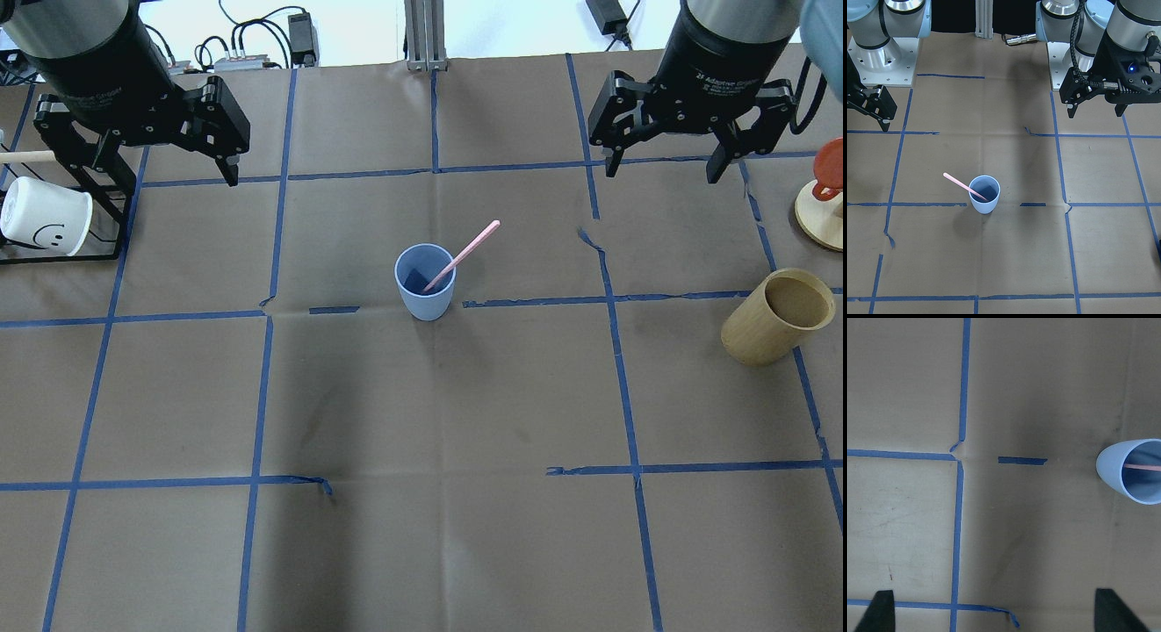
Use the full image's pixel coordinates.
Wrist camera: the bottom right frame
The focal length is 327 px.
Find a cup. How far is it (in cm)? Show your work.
Pixel: (1111, 467)
Endpoints: (1137, 439), (1144, 504)
Span in pixels = √((1144 - 1137)² + (504 - 439)²) = 65 px
Real span ≈ 7.9 cm
Distance = focal length × real span / span in pixels = 327 × 7.9 / 65 = 39.7 cm
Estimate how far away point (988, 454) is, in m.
0.493
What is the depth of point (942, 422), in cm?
48.7
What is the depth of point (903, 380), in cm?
47.8
